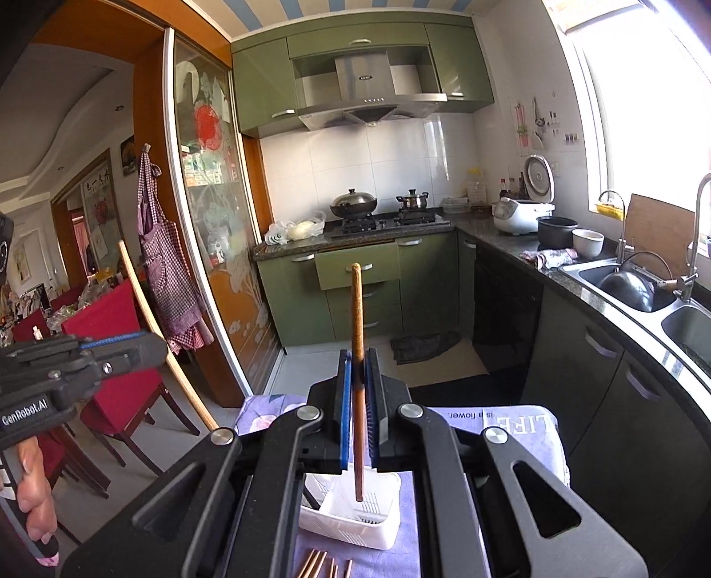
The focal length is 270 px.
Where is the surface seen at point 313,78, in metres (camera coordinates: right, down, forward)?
(-0.311, -1.679, 1.644)

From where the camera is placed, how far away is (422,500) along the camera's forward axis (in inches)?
2.20

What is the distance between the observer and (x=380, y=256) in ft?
5.12

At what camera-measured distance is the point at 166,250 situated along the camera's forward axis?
102.8 centimetres

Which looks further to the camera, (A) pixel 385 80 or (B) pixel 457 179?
(B) pixel 457 179

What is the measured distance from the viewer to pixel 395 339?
1940 millimetres

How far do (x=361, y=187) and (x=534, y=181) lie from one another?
50.45 inches

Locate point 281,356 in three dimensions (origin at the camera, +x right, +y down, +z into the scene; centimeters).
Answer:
(-53.6, 47.4, 196.6)

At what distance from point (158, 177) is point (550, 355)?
176.5 centimetres

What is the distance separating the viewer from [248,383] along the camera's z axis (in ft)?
4.50

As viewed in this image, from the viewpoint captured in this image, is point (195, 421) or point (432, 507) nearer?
point (432, 507)

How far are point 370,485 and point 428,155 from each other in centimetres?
220.4

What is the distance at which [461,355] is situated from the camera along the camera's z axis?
5.483 feet

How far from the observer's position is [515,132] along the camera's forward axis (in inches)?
53.22

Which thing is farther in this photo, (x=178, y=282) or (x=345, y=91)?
(x=345, y=91)

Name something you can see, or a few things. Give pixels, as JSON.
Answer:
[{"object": "darker brown chopstick", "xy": [356, 320]}]

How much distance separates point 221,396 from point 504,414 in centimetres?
157.4

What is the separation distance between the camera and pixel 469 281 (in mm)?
1535
